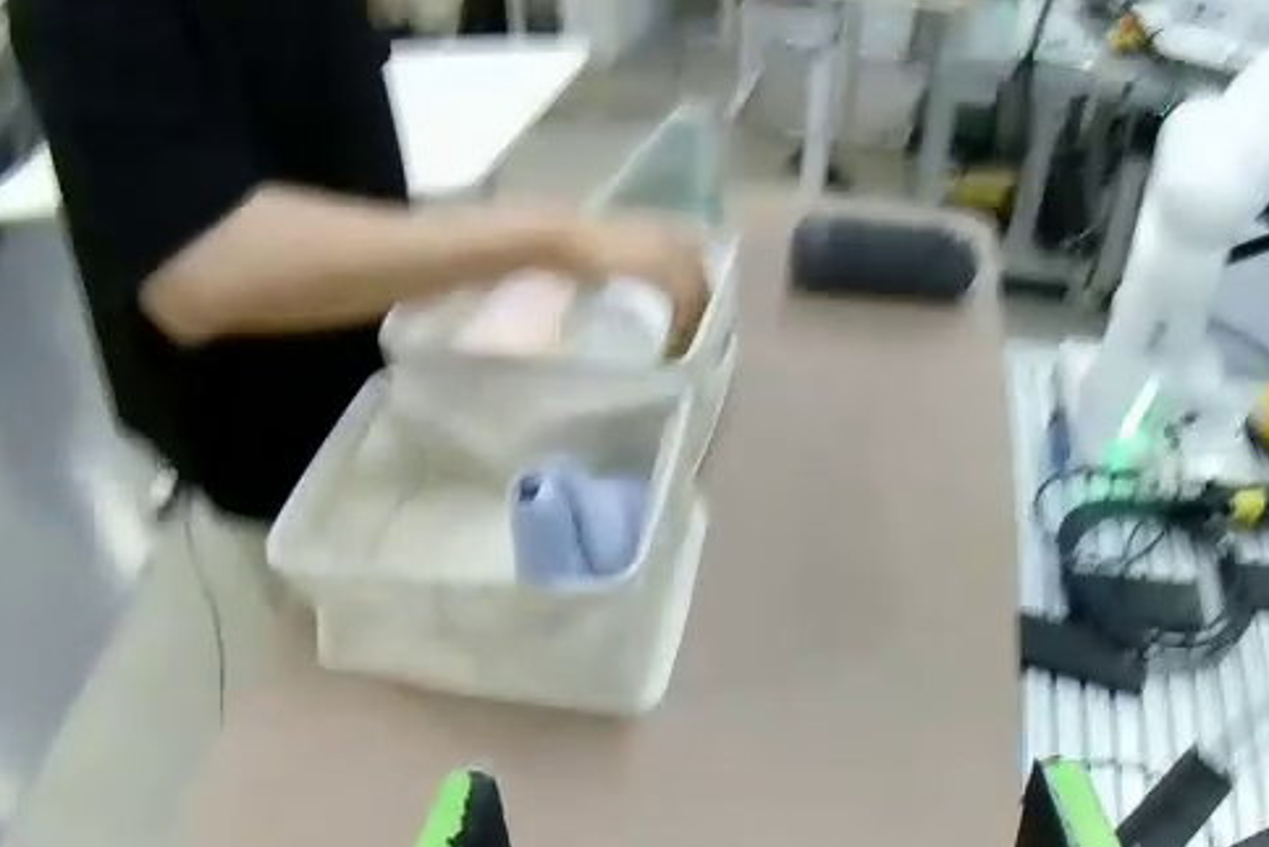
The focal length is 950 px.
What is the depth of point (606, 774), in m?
0.645
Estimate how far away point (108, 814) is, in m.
1.493
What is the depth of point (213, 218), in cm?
57.2
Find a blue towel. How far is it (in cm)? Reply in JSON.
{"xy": [578, 523], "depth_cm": 58.9}
